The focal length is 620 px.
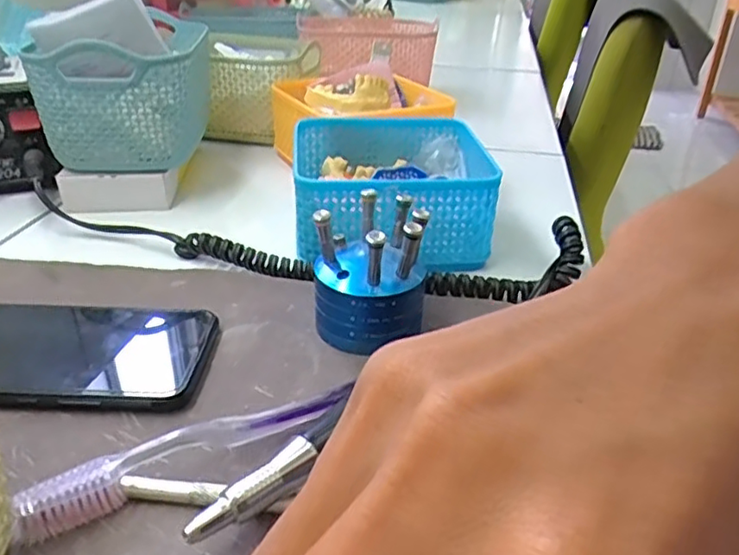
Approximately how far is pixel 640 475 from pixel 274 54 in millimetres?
656

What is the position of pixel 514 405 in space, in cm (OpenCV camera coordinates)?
(2.2, 1.9, 9.3)

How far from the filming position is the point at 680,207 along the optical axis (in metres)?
0.151

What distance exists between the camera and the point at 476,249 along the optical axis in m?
0.402

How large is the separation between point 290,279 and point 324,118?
161 millimetres

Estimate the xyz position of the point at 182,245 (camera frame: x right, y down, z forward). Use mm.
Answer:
(-122, -21, 408)

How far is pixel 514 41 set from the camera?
227.9cm

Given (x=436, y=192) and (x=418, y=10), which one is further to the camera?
(x=418, y=10)

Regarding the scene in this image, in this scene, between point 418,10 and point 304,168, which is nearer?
point 304,168

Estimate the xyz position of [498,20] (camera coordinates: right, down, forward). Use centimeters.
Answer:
(46.1, -91.6, 222.1)

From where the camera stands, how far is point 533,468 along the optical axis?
8.5 centimetres

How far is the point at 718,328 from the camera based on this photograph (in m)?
0.116

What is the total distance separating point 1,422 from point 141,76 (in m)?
0.246

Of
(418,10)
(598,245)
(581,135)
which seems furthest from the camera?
(418,10)

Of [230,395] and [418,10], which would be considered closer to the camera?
[230,395]

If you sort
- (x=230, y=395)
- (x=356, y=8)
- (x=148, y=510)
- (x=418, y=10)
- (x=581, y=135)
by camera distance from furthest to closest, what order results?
(x=418, y=10) → (x=356, y=8) → (x=581, y=135) → (x=230, y=395) → (x=148, y=510)

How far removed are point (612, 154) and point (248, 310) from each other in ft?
2.372

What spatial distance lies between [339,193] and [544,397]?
28.7 cm

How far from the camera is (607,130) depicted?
0.850 meters

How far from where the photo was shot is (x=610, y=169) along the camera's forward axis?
93.9cm

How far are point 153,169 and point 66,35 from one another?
4.39 inches

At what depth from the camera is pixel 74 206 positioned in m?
0.464

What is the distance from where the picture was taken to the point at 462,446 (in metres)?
0.088
